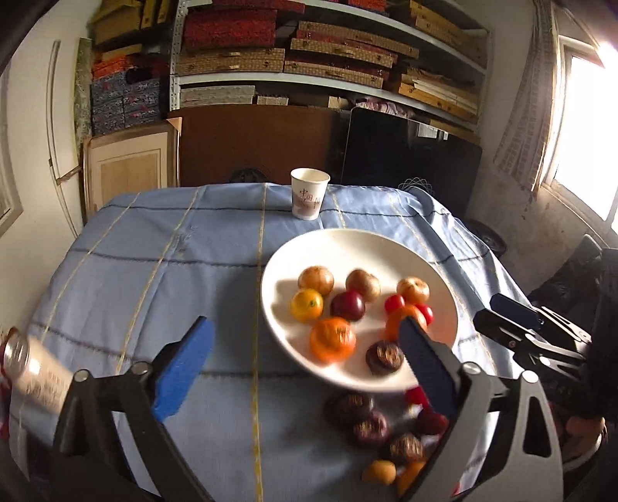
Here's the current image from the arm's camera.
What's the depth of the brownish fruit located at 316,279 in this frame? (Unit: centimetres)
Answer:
27.4 cm
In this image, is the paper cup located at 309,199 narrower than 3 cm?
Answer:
no
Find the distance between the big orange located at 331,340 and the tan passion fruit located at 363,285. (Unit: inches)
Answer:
3.5 in
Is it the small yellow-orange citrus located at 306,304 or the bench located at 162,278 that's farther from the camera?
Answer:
the bench
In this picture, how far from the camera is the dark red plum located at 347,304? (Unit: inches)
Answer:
9.8 in
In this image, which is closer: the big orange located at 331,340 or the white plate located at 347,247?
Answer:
the big orange
